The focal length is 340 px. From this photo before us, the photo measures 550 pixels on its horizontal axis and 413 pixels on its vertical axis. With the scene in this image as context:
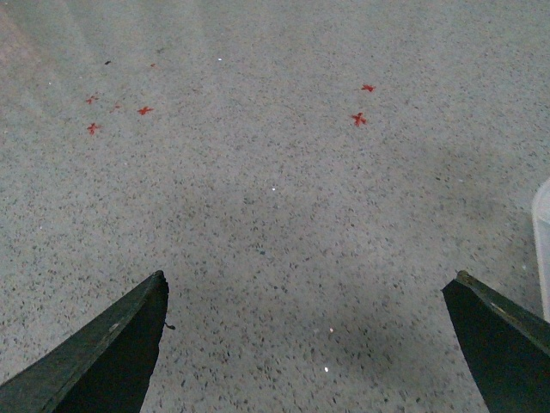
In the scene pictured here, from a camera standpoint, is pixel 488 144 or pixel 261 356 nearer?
pixel 261 356

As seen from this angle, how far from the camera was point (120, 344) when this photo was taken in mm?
74

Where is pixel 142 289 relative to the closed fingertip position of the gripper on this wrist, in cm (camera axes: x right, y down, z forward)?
(-4.3, -0.1, -1.4)

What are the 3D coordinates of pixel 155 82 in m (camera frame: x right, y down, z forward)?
(-0.133, -0.144, 0.381)

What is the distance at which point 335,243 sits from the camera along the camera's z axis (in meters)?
0.227

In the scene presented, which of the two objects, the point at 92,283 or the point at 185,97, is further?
the point at 185,97

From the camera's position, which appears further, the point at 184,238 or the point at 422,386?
the point at 184,238

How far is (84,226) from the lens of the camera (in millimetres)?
263

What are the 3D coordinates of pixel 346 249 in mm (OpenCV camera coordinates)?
(47, 24, 224)

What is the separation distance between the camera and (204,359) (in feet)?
0.631

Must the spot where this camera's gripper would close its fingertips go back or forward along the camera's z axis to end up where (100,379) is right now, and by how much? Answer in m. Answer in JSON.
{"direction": "back", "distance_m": 0.034}

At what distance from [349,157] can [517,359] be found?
0.212m

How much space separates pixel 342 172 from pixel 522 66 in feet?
0.709

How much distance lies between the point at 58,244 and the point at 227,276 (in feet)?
0.450

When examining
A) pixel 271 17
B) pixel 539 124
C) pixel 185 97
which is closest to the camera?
pixel 539 124

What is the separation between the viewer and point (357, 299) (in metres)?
0.202

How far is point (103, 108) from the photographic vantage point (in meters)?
0.359

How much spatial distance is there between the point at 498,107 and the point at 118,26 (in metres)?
0.493

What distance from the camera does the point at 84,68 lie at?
1.374 ft

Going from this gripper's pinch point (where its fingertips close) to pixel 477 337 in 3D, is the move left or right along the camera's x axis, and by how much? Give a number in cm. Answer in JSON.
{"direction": "right", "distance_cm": 4.3}

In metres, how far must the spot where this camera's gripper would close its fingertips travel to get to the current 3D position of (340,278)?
0.116

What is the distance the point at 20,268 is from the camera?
246 millimetres

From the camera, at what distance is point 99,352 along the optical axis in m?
0.067

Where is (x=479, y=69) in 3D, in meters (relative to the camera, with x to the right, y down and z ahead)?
(0.195, -0.136, 0.324)

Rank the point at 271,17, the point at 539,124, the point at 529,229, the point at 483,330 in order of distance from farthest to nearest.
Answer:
the point at 271,17
the point at 539,124
the point at 529,229
the point at 483,330

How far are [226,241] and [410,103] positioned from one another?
0.674ft

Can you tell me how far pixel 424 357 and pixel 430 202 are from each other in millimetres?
106
